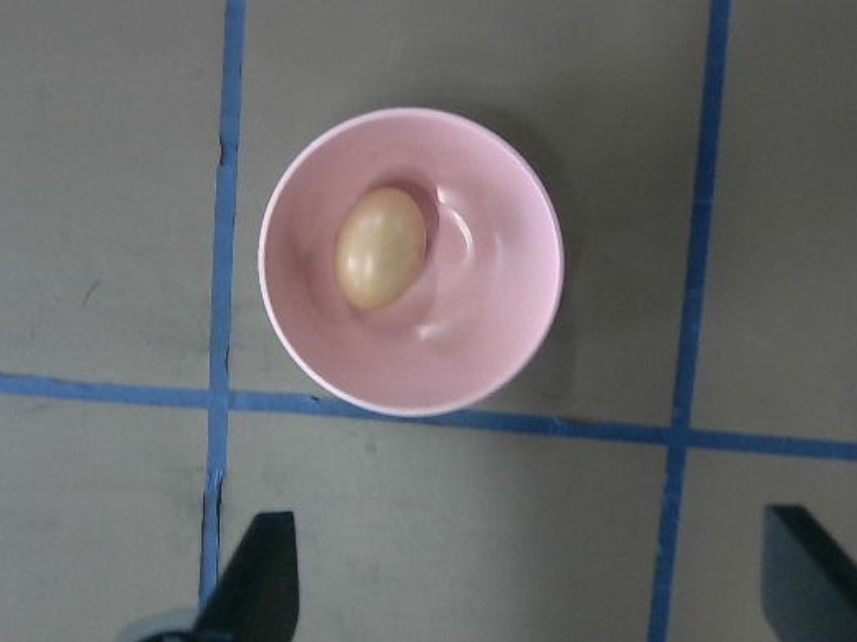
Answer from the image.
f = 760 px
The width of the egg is 4 cm.
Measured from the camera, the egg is 36 cm away.
